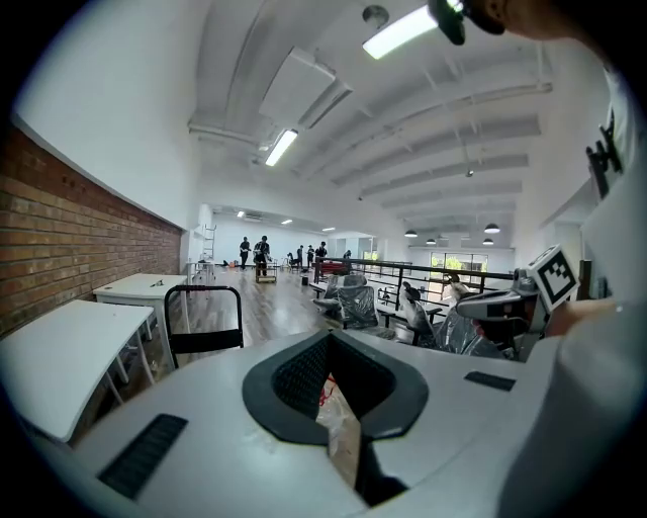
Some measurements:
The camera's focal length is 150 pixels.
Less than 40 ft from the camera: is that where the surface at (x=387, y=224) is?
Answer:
yep
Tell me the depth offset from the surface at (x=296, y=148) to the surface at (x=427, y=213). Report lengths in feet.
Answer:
about 7.1 ft
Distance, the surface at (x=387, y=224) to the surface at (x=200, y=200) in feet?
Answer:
about 21.3 ft
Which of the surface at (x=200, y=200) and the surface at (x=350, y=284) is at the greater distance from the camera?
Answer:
the surface at (x=200, y=200)
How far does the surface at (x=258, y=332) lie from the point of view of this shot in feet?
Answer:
about 6.0 ft
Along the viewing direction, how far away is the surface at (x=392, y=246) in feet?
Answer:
about 17.5 ft
